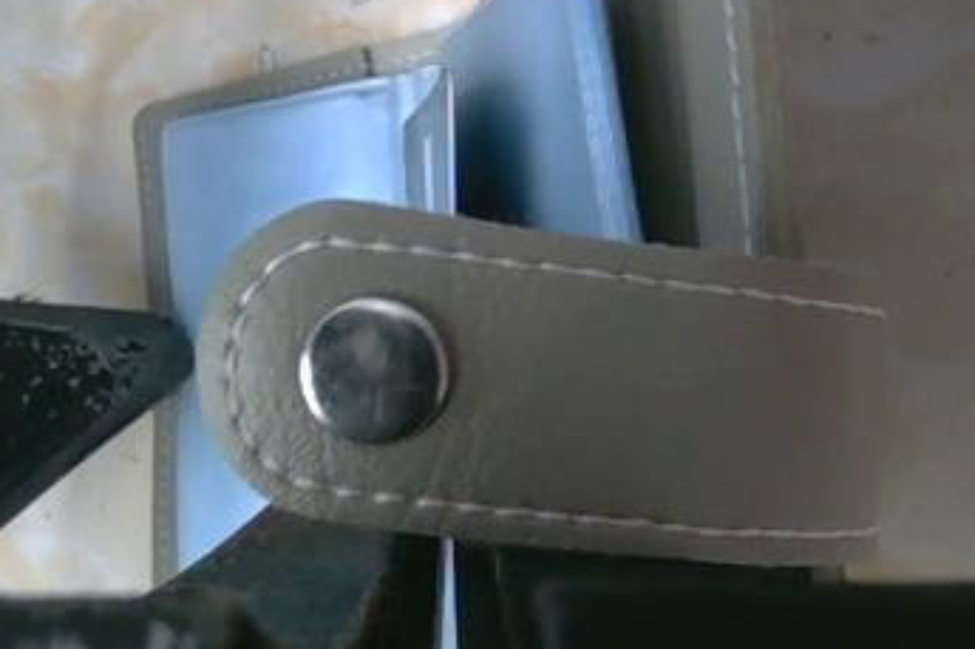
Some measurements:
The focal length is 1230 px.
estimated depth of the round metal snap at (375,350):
8 centimetres.
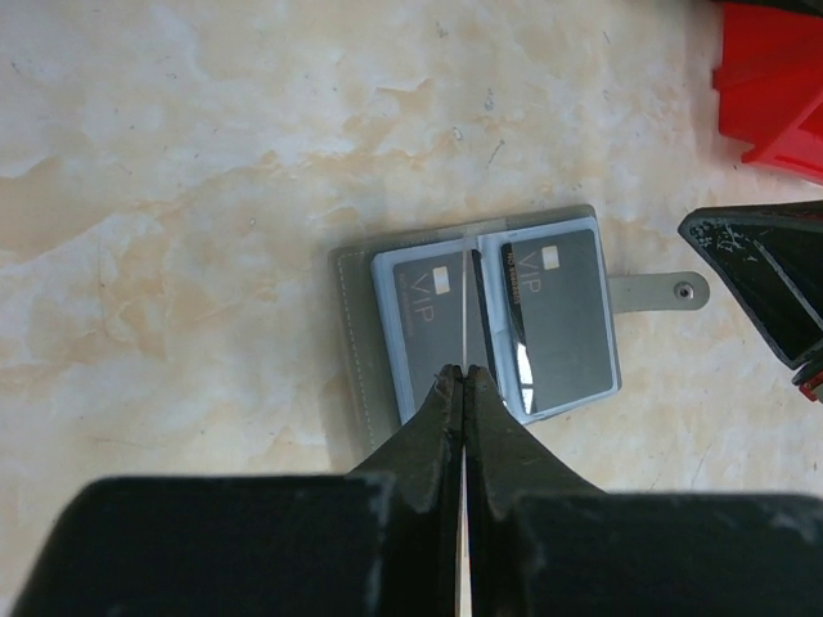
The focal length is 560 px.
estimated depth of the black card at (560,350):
28 centimetres.
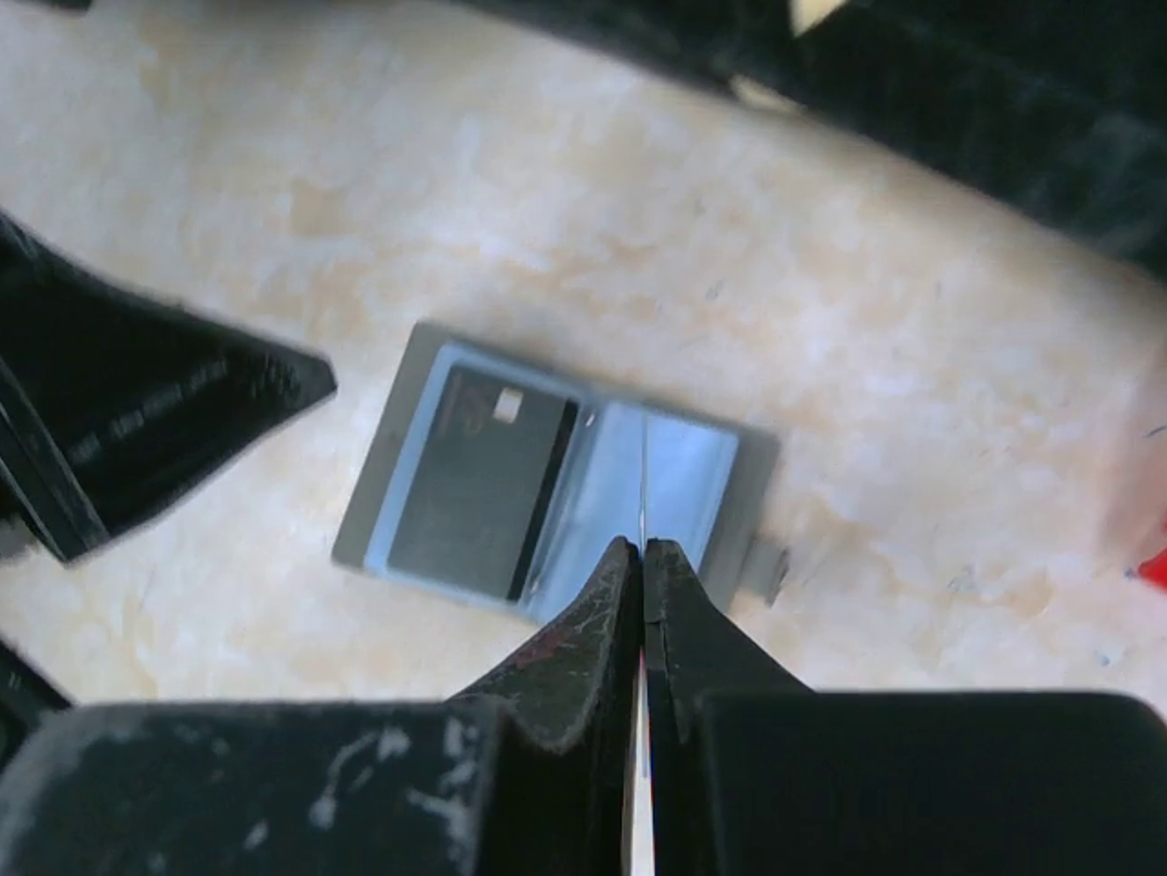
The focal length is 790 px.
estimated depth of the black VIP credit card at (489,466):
31 centimetres.
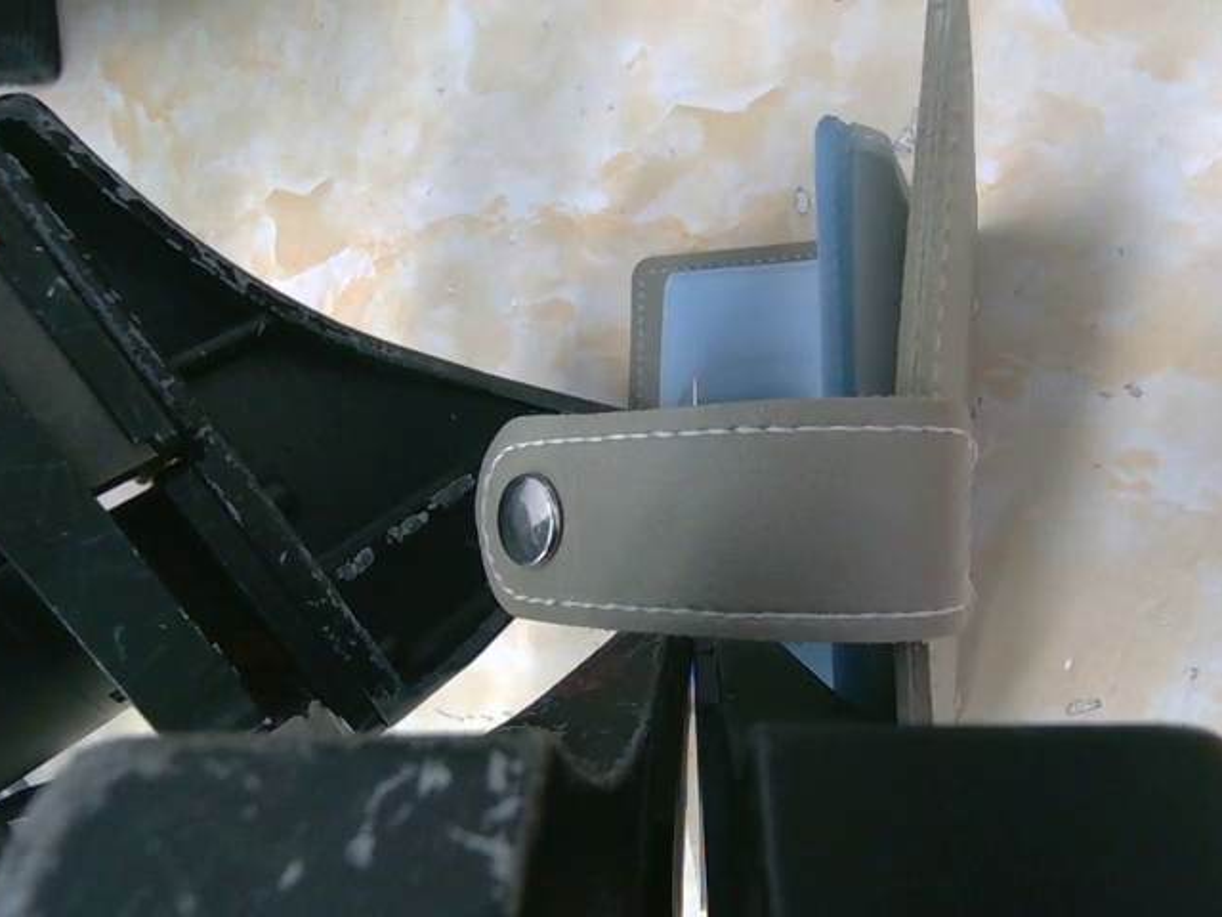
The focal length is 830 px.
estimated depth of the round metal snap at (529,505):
9 centimetres.
